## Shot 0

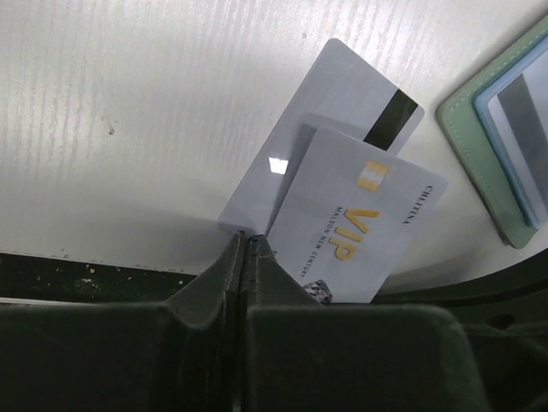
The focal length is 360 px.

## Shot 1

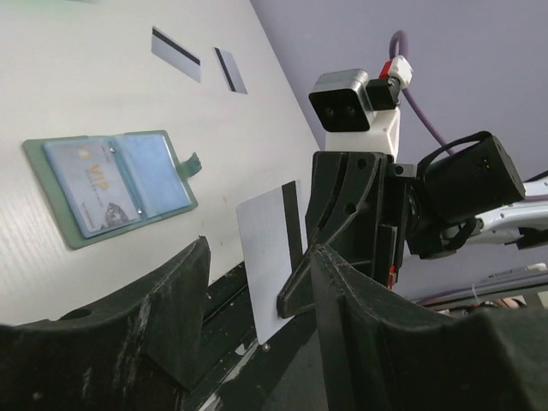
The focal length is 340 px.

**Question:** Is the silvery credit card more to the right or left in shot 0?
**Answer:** right

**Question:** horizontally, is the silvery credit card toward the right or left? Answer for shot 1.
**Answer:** left

